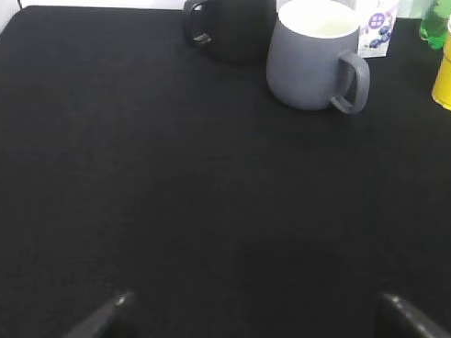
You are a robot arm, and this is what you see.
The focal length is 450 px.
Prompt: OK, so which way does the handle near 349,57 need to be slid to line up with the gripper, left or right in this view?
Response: Left.

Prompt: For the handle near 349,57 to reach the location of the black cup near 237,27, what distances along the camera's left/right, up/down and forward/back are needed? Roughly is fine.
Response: Left 10 centimeters; up 5 centimeters; forward 7 centimeters.

